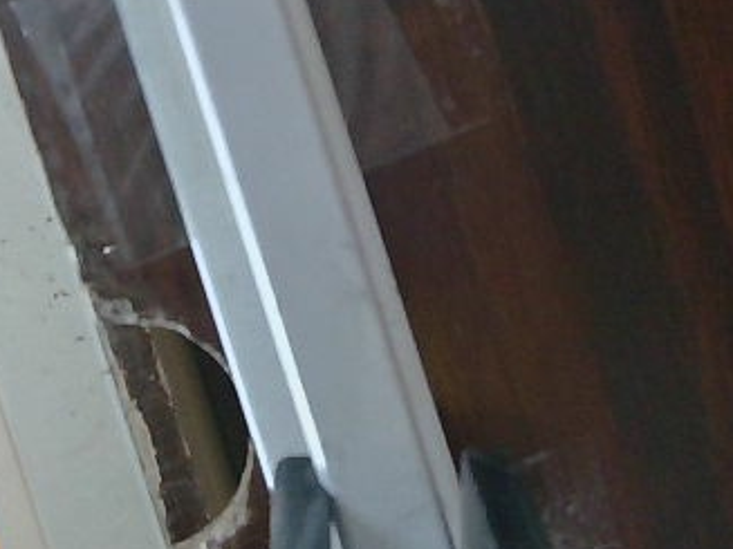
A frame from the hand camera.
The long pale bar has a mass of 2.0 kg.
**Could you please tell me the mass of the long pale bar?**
2.0 kg

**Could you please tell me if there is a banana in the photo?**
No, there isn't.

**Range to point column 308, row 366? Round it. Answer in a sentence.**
The camera is separated from point column 308, row 366 by 0.14 m.

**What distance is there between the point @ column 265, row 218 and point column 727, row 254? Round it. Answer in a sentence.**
The point @ column 265, row 218 and point column 727, row 254 are 0.16 m apart.

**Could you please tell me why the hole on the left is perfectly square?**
The hole isn't square; its visible edge is curved.

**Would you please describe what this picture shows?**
A long, pale grey metallic-looking bar lies diagonally between dark gripper tips, over a dark reddish-brown wood-look surface with a rounded hole in it and a pale edge on the left.

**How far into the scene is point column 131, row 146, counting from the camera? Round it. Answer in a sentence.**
The range from the camera to point column 131, row 146 is 0.25 m.

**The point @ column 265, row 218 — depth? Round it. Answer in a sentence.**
The distance between the lens and the point @ column 265, row 218 is 0.14 m.

